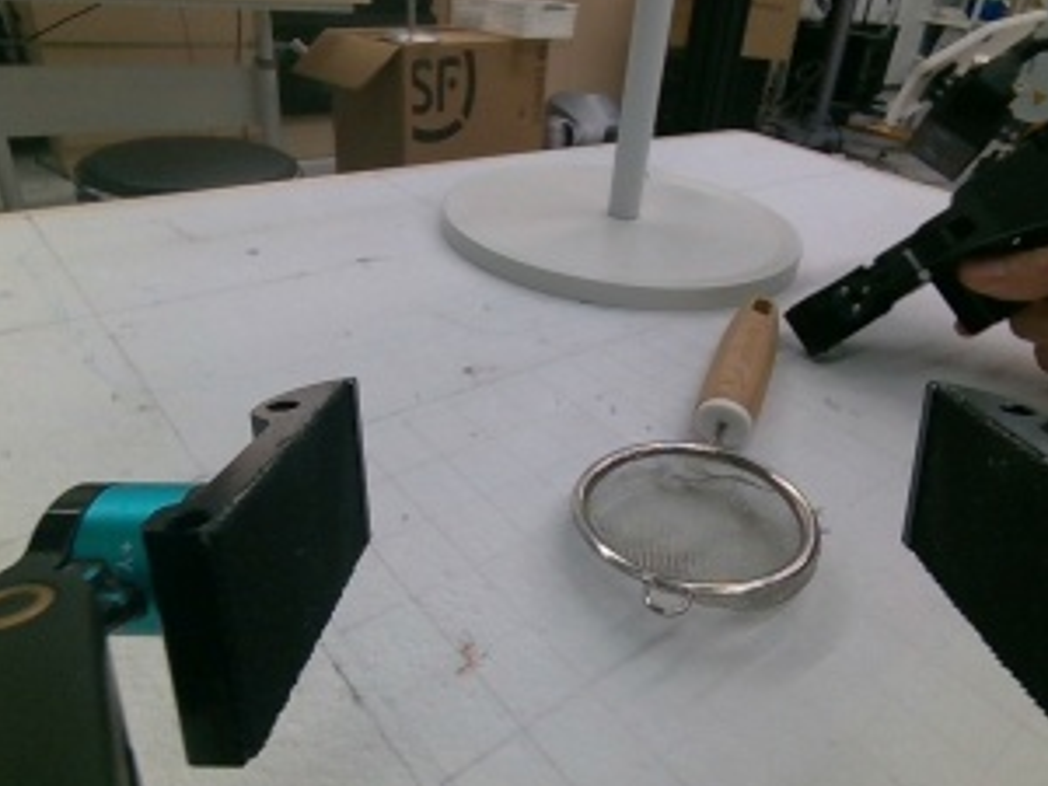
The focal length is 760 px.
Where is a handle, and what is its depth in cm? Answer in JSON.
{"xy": [731, 393], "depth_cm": 26.8}
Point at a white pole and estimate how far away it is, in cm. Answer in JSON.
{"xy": [623, 197], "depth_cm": 43.7}
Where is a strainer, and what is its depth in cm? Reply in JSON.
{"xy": [693, 518], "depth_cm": 24.0}
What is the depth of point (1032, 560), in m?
0.081
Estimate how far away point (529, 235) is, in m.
0.406
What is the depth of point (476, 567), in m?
0.212
